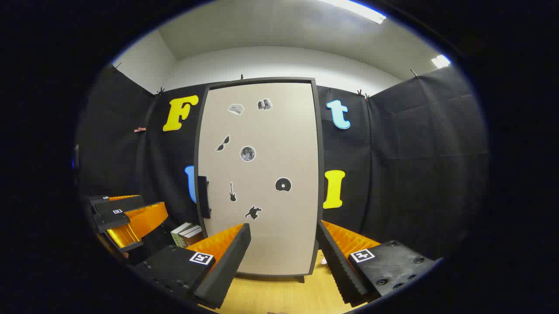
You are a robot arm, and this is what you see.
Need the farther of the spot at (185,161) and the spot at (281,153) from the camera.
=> spot at (185,161)
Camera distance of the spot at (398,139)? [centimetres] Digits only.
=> 64.3
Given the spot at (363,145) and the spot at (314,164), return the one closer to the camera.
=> spot at (314,164)
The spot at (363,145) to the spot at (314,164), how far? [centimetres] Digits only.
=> 80.7
